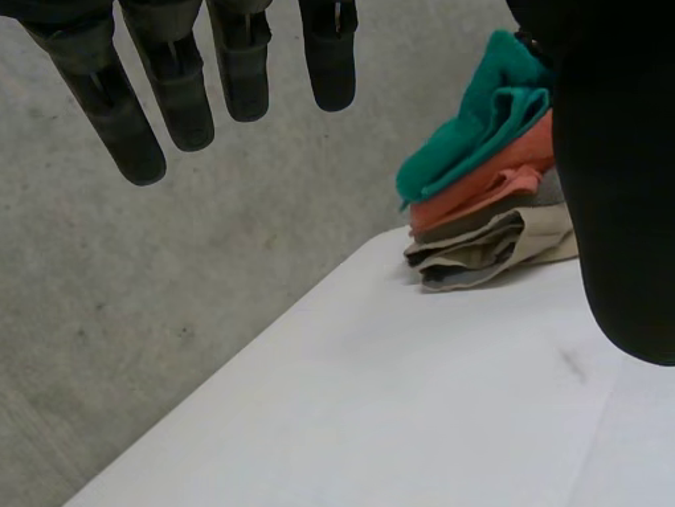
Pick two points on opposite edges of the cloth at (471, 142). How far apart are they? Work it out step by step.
Physical size ≈ 16.3 cm
Edges: (437, 193), (531, 55)
Size in the image = √((531 - 437)² + (193 - 55)²) = 167 px
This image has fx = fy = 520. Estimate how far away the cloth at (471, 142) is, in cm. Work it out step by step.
Depth = focal length × physical size / size in the image = 520 × 16.3 / 167 = 50.8 cm
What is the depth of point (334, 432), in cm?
46.2
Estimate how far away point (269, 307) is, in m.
0.83
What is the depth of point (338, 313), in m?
0.73
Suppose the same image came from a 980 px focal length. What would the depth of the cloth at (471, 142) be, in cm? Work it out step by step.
Depth = focal length × physical size / size in the image = 980 × 16.3 / 167 = 95.7 cm
